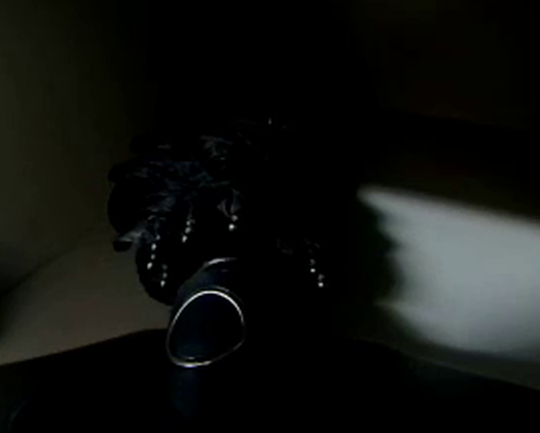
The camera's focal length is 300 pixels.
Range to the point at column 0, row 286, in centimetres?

12.9 centimetres

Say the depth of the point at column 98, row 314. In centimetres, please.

13.4 centimetres

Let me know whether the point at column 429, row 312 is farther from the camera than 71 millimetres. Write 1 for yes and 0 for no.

1

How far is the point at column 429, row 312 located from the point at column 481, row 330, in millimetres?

26 millimetres

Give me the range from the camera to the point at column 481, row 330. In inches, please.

5.0 inches

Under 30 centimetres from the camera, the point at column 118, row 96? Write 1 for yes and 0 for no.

1

